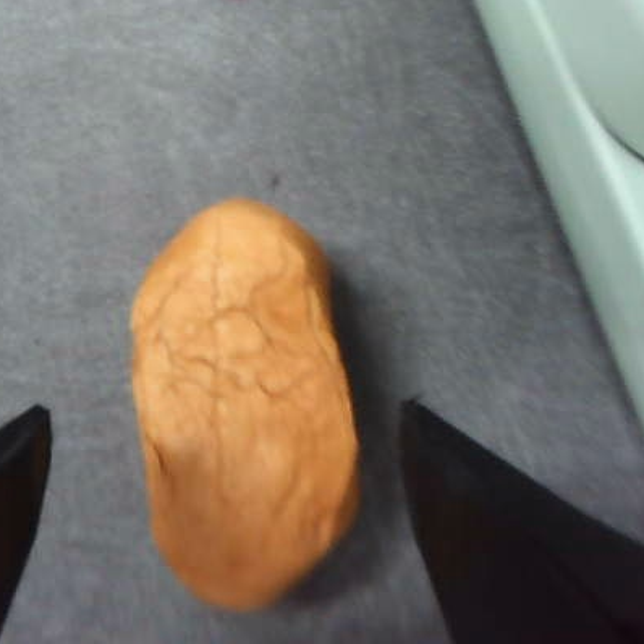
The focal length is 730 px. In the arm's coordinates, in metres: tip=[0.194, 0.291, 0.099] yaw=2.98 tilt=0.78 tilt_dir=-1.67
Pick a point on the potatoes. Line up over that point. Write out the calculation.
Potatoes: pixel (243, 395)
Where the gripper would land: (234, 453)
Gap right in the picture ≈ 0.001 m
Gap up in the picture ≈ 0.011 m
Picture right, in the arm's axes = (cos(yaw), sin(yaw)) = (cos(2.98), sin(2.98)) = (-0.987, 0.161)
Picture up, in the arm's axes = (-sin(yaw), cos(yaw)) = (-0.161, -0.987)
Move = gap right × picture right + gap up × picture up = 0.001 × (-0.987, 0.161) + 0.011 × (-0.161, -0.987) = (-0.003, -0.011) m
New position = tip + move = (0.194, 0.291) + (-0.003, -0.011) = (0.191, 0.280) m
Length of the move = √((-0.003)² + (-0.011)²) = 0.011 m
Lined up to begin with (within 0.02 m)? 0.011 < 0.02, so yes
